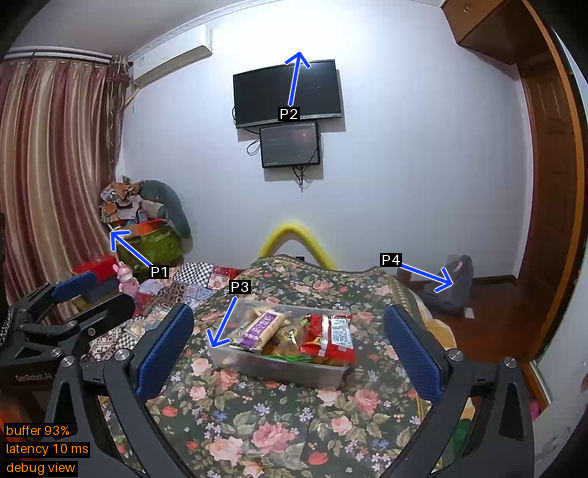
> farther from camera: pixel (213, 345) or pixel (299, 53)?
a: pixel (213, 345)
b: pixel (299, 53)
b: pixel (299, 53)
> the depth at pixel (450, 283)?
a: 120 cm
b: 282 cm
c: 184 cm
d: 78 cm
a: 120 cm
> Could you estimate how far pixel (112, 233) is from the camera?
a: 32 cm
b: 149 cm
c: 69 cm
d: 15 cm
b: 149 cm
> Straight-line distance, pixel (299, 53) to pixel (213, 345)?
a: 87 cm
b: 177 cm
b: 177 cm
